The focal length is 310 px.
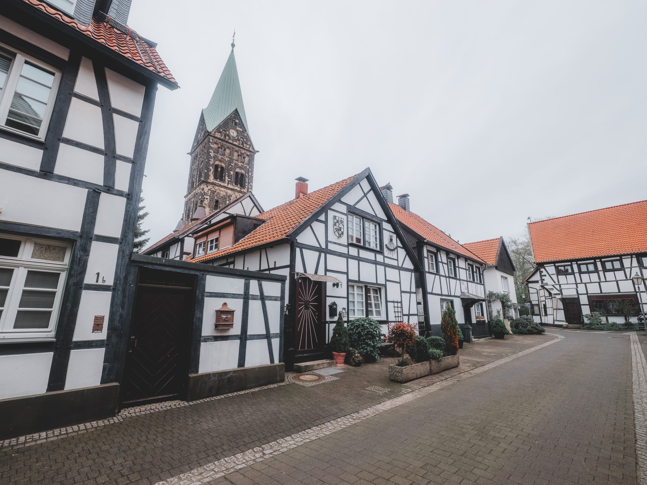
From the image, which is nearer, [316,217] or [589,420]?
[589,420]

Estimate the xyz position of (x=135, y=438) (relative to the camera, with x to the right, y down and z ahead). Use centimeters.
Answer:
(-261, 273, 424)

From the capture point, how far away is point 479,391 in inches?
277

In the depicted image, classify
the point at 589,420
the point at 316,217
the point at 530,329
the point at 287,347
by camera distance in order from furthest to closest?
the point at 530,329, the point at 316,217, the point at 287,347, the point at 589,420

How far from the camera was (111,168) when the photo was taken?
5535mm

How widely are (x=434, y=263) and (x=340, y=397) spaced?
12676 millimetres

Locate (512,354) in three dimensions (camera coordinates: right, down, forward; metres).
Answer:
(7.88, 4.67, 12.75)

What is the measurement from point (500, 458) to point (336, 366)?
6071mm

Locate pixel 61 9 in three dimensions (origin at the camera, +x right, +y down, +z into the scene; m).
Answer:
(-4.75, -4.24, 5.54)

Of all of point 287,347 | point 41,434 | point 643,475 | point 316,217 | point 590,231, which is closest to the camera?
point 643,475

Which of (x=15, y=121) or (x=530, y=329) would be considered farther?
(x=530, y=329)

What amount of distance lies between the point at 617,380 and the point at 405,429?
7030mm

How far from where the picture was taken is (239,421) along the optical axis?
16.3 feet

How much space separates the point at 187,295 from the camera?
649cm

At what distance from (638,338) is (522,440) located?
20.3 m

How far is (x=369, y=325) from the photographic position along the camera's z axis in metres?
10.4

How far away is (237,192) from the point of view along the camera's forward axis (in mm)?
35250

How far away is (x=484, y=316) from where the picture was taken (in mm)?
21609

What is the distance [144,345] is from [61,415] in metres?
1.49

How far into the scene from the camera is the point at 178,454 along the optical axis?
152 inches

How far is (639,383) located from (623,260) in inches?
971

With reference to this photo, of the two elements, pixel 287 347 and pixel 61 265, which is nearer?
pixel 61 265

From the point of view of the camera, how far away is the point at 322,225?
1127cm
